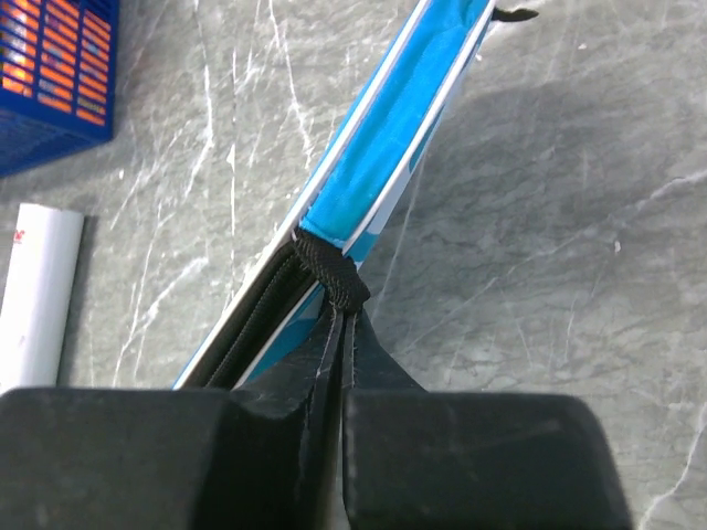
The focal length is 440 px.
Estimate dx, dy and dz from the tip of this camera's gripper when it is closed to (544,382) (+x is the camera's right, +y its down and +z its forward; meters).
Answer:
(0.133, 0.066, 0.154)

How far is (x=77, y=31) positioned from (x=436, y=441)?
2.150 feet

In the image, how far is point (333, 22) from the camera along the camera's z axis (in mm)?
422

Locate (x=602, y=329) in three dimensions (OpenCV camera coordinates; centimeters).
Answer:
(16.3, 4.5, 29.2)

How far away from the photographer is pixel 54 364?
521 mm

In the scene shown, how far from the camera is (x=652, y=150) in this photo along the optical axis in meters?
0.29

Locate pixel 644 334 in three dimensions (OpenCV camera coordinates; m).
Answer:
(0.185, 0.047, 0.281)

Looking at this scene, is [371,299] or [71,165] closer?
[371,299]

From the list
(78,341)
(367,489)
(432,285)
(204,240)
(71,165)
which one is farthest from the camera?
(71,165)

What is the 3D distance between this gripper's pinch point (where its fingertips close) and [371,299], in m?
0.22

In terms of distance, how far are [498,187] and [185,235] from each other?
1.081 ft

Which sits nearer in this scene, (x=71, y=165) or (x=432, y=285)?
(x=432, y=285)

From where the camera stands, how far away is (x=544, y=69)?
12.98 inches

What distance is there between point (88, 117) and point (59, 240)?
0.15 meters

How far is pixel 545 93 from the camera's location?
327 mm

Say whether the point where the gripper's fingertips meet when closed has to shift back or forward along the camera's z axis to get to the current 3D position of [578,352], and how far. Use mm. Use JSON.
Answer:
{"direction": "forward", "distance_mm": 147}

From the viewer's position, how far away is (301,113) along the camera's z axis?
424 millimetres

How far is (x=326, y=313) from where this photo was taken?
13.8 cm

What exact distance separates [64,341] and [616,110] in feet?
2.09

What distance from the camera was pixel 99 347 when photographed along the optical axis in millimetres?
510

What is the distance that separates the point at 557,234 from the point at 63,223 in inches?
21.06

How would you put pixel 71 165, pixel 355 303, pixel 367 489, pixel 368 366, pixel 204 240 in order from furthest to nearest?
pixel 71 165 > pixel 204 240 > pixel 355 303 > pixel 368 366 > pixel 367 489

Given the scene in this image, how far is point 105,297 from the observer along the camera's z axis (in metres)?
0.52

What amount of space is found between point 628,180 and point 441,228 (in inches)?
5.28

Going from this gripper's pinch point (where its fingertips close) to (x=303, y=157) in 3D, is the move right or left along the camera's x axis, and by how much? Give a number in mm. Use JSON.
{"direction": "left", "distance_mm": 51}

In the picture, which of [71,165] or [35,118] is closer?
[35,118]

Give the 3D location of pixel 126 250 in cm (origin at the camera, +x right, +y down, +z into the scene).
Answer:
(-27.9, -1.5, 51.0)
